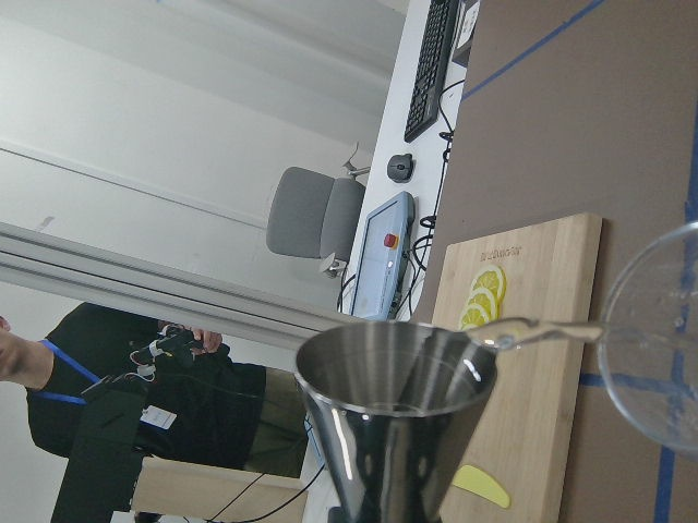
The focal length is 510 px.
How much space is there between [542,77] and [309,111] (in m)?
2.309

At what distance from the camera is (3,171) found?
2296mm

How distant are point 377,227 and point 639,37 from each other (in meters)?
0.773

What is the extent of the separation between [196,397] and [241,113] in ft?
5.436

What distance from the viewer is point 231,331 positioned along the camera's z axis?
24.17 inches

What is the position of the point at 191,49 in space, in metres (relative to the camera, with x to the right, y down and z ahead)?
(-0.815, -1.109, 2.612)

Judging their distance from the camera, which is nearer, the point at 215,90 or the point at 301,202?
the point at 301,202

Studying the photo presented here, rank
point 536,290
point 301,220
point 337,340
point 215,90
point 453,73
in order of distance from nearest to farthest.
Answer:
point 337,340 → point 536,290 → point 453,73 → point 301,220 → point 215,90

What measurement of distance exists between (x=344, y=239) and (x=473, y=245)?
1.646 metres

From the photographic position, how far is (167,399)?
58.45 inches

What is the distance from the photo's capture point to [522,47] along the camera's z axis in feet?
2.133

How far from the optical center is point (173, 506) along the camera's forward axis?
3.753 ft

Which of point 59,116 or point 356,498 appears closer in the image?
point 356,498

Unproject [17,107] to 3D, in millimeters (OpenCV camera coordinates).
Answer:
(-1538, -730, 2341)

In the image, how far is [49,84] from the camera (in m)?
2.390

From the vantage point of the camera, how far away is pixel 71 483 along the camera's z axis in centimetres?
108.1

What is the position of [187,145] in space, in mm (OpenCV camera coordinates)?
(-816, -599, 2550)

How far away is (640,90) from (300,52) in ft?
7.591

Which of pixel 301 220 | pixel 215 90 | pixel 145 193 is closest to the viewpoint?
pixel 301 220

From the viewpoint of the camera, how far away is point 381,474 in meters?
0.171

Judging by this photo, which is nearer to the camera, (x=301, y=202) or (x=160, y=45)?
(x=301, y=202)

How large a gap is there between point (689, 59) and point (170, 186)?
2.403 metres

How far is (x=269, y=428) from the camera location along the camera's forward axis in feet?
5.137
